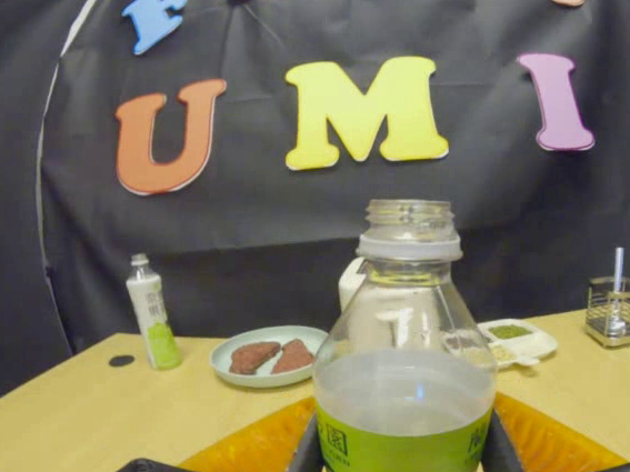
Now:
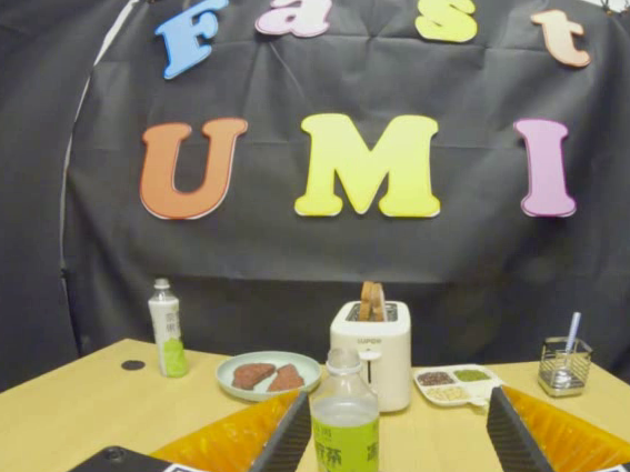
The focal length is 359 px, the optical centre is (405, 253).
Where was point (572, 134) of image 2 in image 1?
[579, 68]
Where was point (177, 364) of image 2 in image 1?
[167, 354]
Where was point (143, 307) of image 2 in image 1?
[125, 291]
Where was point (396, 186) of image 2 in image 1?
[396, 128]
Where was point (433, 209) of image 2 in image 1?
[441, 149]
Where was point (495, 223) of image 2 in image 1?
[510, 161]
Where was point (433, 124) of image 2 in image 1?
[430, 64]
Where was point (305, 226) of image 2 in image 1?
[299, 181]
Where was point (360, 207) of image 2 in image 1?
[359, 154]
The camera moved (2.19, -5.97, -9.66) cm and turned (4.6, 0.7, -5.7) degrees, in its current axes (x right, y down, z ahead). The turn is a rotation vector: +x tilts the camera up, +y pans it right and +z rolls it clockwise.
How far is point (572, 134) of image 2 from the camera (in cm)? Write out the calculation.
Same point in image 1: (579, 68)
Lens distortion: too large to triangulate
Estimated depth ≈ 85.1 cm
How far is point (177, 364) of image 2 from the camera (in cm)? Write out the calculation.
Same point in image 1: (167, 354)
Lens distortion: too large to triangulate
Estimated depth ≈ 54.4 cm
